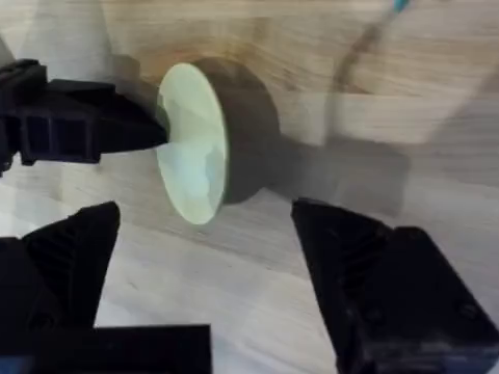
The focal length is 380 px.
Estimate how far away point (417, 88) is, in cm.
20.9
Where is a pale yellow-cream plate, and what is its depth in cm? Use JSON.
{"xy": [192, 159], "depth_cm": 27.8}
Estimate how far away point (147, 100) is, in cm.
31.9
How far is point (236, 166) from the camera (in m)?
0.29
